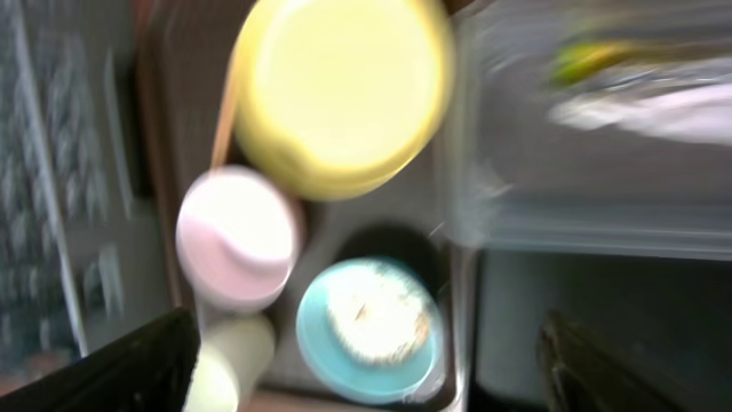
Q: Depth to the spot at <30, 208>, please. Measure in mm. A rough figure will do. Leave out the unit.
A: 335
Q: Depth to the spot at <291, 119>, please. Measure in mm. A rough figure will do. Leave out the unit.
A: 340
Q: Depth to the spot at <344, 234>, please. Measure in mm. A rough figure will do. Leave out the unit.
A: 346
Q: Calculate the distance from the spot at <291, 119> to the spot at <30, 208>. Measure in mm. A rough figure will do. Leave out the unit.
A: 251
Q: Along the viewing direction, how far away is the spot at <694, 381>? Measure in mm. A rough figure will do. Leave out the unit.
A: 280
Q: Depth reading at the spot at <591, 343>? Measure in mm. A rough figure will do. Leave out the unit.
A: 73
Q: camera to the spot at <655, 104> distance pls
Measure in mm. A rough figure will do. Leave out the unit.
A: 238
Q: Need depth of the spot at <301, 50> from the camera. Measure in mm. A rough figure will do. Leave out the unit.
A: 325
